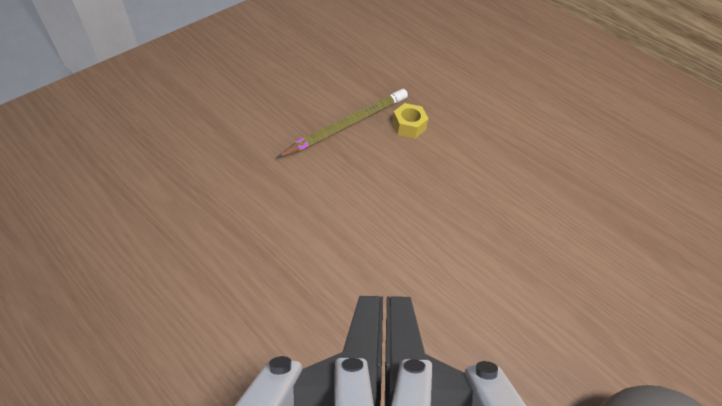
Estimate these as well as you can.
wrist camera: gripper needs up or down to point at the nut?
Answer:
Up.
Which direction, left or right, aligns the end effector with the pencil?
Answer:
Left.
tcp to the pencil along the approach axis, how far
Report lengths in m.
Answer:
0.271 m.
